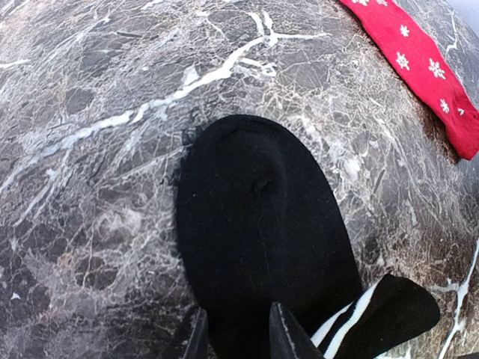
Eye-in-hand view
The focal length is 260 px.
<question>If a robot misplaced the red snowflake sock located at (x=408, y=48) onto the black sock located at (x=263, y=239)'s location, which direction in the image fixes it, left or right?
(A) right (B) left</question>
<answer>A</answer>
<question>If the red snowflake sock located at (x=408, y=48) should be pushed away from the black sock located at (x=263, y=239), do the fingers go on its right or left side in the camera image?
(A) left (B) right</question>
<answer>A</answer>
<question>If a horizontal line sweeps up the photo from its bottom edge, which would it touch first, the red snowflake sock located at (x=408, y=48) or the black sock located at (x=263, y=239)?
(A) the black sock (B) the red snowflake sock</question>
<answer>A</answer>
